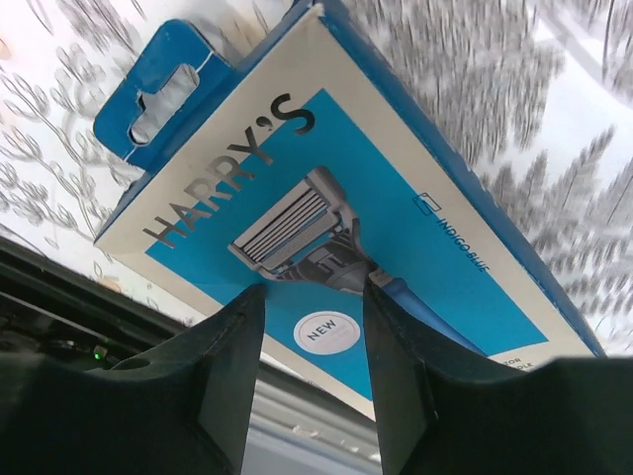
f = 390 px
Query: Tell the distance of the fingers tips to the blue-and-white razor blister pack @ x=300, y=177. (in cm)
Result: 5.2
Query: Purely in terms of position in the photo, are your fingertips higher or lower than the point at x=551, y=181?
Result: lower
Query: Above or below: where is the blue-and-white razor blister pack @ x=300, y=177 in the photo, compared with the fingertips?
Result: above
